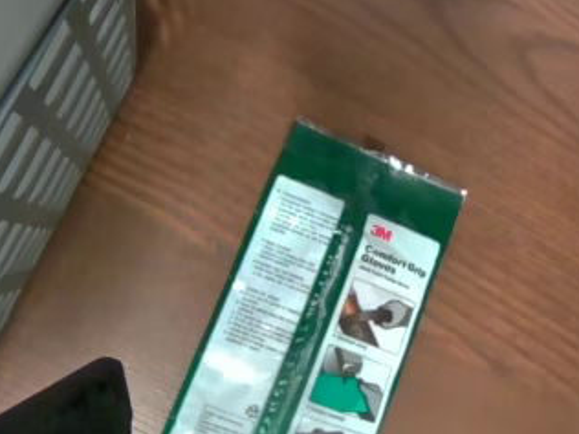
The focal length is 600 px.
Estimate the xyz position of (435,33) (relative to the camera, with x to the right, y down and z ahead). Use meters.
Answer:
(0.117, -0.148, 0.462)

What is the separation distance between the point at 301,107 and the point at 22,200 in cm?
22.5

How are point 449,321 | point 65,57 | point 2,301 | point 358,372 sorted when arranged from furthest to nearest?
point 449,321 > point 358,372 > point 2,301 > point 65,57

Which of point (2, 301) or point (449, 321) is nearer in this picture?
point (2, 301)

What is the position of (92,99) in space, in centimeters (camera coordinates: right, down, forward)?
(-9.5, -5.8, 30.5)

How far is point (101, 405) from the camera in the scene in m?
0.09

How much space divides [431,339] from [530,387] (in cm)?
8.8

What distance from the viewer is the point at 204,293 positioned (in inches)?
16.63

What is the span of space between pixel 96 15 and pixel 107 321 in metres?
0.23

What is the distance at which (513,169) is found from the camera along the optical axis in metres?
0.46

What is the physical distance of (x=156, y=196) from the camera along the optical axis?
16.73 inches

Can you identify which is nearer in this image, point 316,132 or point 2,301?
point 2,301

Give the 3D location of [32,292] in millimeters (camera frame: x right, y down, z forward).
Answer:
(-163, 47, 411)

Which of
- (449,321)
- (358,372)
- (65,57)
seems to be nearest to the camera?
(65,57)

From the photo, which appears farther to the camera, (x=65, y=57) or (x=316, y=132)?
(x=316, y=132)

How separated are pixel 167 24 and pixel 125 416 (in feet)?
1.25

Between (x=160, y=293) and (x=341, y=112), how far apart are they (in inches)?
7.18

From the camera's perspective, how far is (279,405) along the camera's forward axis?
1.331 ft

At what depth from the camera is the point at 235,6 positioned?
1.462 ft

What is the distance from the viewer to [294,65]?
0.45 metres

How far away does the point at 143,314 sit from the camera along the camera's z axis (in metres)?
0.42

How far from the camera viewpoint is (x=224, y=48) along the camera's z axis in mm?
441

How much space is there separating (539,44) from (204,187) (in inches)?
11.79
